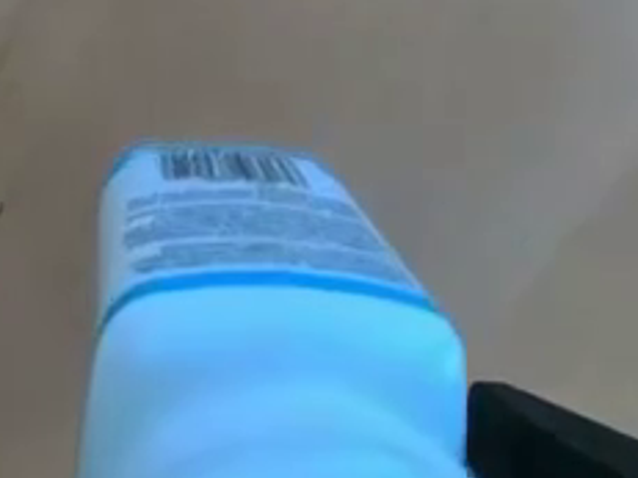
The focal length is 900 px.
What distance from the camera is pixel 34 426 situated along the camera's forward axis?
14.4cm

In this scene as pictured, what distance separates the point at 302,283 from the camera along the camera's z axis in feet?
0.269

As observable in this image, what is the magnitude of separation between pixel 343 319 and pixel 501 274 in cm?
7.8

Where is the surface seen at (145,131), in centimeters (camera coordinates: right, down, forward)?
(-2.6, -1.6, 13.1)

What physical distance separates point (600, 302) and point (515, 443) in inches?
2.74

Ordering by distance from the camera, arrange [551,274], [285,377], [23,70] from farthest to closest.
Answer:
[551,274], [23,70], [285,377]

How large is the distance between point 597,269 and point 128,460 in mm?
107

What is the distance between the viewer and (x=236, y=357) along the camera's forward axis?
0.074m

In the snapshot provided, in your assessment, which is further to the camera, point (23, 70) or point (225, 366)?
point (23, 70)

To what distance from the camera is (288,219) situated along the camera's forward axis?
9.8 centimetres

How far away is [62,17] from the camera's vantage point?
122 millimetres

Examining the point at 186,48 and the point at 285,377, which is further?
the point at 186,48

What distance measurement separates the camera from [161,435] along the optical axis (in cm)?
6.9

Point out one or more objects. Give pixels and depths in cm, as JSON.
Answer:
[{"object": "upright white bottle", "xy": [266, 465], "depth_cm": 6.5}]

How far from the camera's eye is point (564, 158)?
0.149 metres

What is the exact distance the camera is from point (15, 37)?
0.399ft

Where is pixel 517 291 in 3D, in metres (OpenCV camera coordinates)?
(0.031, 0.009, 0.155)
